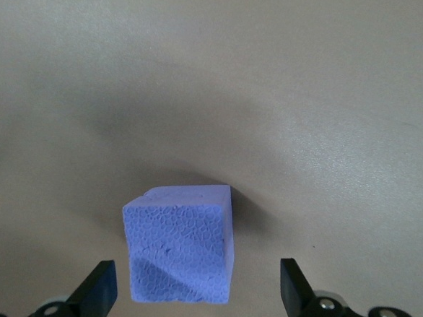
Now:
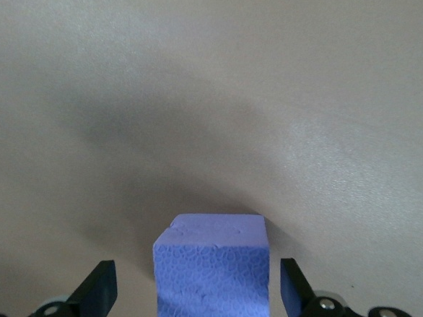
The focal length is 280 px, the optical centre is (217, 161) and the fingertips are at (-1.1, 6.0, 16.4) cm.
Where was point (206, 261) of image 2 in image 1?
[168, 219]
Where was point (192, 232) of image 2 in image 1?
[160, 198]
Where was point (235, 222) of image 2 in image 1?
[202, 190]
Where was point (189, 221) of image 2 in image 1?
[161, 191]
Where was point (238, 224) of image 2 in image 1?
[203, 191]
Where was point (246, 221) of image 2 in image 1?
[212, 189]
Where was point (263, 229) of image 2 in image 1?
[225, 194]
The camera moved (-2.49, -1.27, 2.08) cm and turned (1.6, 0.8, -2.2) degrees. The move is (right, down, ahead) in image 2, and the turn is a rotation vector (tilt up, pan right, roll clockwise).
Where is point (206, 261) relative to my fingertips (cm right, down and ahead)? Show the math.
Same point in image 1: (168, 219)
Lens distortion: small
Without the rotation = (168, 219) rotated by (-1.6, -0.8, 2.2) degrees = (161, 225)
Parallax in x = 161 - 206 = -45 px
Pixels from centre = 161 - 217 = -56 px
Depth = (focal length · move right - pixels from centre · move ahead) / parallax = (280 · (-2.49) - (-56) · 2.08) / (-45) = (-697.2 - (-116.48)) / (-45) = -580.72 / (-45) = 12.9 cm
Right of the camera = (x - centre x) · depth / focal length = (206 - 217) · 12.9 / 280 = -0.5 cm
Down from the camera = (y - centre y) · depth / focal length = (261 - 161) · 12.9 / 280 = 4.6 cm
Offset = (right, down, depth) - fingertips = (-0.5, 4.6, 12.9) - (-1.1, 6.0, 16.4) = (0.6, -1.4, -3.5) cm
Between the fingers? maybe
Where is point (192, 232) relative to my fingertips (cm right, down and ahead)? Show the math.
Same point in image 1: (160, 198)
Lens distortion: small
Without the rotation = (160, 198) rotated by (-1.6, -0.8, 2.2) degrees = (154, 204)
Parallax in x = 154 - 192 = -38 px
Pixels from centre = 154 - 217 = -63 px
Depth = (focal length · move right - pixels from centre · move ahead) / parallax = (280 · (-2.49) - (-63) · 2.08) / (-38) = (-697.2 - (-131.04)) / (-38) = -566.16 / (-38) = 14.9 cm
Right of the camera = (x - centre x) · depth / focal length = (192 - 217) · 14.9 / 280 = -1.3 cm
Down from the camera = (y - centre y) · depth / focal length = (232 - 161) · 14.9 / 280 = 3.8 cm
Offset = (right, down, depth) - fingertips = (-1.3, 3.8, 14.9) - (-1.1, 6.0, 16.4) = (-0.2, -2.2, -1.5) cm
Between the fingers? no
